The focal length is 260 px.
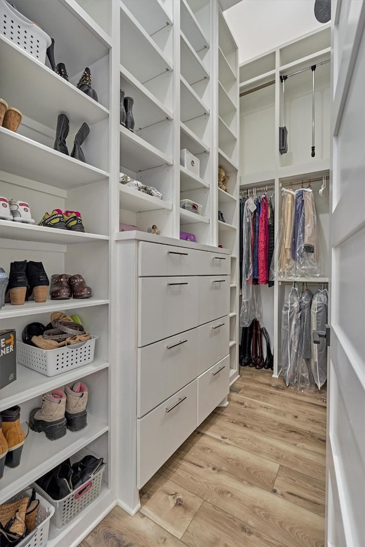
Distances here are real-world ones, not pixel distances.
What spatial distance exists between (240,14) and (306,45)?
666mm

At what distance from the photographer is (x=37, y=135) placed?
1186 millimetres

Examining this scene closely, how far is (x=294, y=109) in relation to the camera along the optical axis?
2617 mm

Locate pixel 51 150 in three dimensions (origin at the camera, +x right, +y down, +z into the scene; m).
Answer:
(-0.46, -0.44, 0.91)

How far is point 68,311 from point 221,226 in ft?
4.70

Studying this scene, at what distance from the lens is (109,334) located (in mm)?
1142

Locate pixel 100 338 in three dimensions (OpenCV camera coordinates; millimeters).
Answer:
(-375, 299, 1173)

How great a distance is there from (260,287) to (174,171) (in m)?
1.73

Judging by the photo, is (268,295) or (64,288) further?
(268,295)

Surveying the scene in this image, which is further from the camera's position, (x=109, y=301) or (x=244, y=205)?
(x=244, y=205)

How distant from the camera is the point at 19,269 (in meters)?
0.99

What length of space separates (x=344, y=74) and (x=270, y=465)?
5.51 feet

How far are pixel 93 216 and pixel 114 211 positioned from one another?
0.41 ft

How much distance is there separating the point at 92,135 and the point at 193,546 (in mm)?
1753

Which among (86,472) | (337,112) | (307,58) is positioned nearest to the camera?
(337,112)

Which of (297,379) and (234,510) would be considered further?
(297,379)

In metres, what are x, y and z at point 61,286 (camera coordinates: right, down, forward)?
(-0.53, 0.06, 1.12)

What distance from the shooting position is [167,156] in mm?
1490

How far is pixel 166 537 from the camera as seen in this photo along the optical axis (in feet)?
3.27

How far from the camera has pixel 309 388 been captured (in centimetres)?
224

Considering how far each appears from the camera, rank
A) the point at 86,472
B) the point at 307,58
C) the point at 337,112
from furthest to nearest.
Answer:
the point at 307,58 > the point at 86,472 > the point at 337,112

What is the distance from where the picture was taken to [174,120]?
1521 mm

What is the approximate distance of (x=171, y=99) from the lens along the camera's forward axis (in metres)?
1.51
